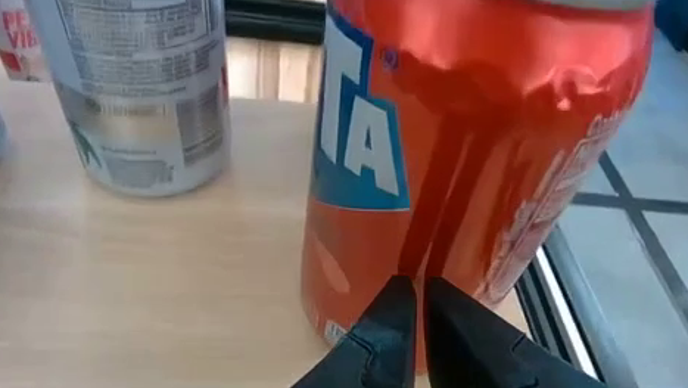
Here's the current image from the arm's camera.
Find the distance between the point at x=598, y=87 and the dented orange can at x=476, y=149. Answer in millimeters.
24
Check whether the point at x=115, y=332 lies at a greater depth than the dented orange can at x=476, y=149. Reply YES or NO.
YES
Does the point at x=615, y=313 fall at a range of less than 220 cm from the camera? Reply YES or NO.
YES
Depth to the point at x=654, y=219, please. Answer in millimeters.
1711
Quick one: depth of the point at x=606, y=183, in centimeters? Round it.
182
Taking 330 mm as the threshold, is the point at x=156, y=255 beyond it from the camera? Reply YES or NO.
NO
